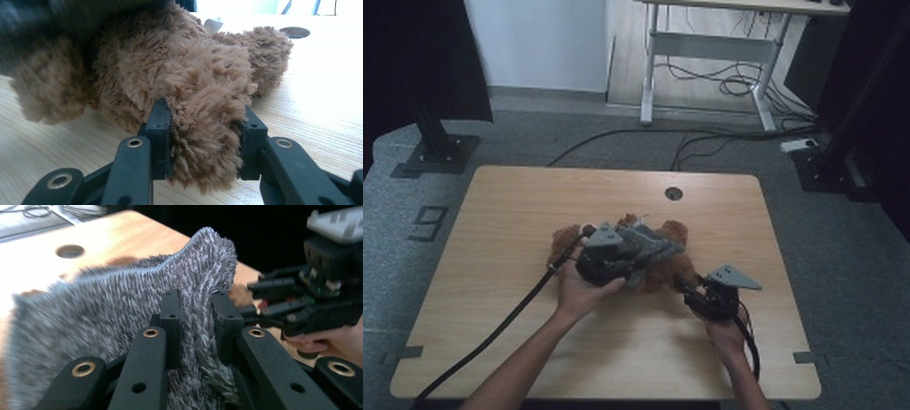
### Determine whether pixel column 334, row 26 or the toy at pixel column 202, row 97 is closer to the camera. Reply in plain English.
The toy at pixel column 202, row 97 is closer.

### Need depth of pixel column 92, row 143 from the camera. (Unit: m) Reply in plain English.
It's about 0.205 meters away.

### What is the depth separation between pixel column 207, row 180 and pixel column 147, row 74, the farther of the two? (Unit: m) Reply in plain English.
by 0.030 meters

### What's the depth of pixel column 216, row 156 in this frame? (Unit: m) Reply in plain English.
I'd say 0.079 meters.

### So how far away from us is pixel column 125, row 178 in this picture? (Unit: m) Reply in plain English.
That's 0.053 meters.

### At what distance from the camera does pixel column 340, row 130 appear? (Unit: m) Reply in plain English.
0.170 meters or so.

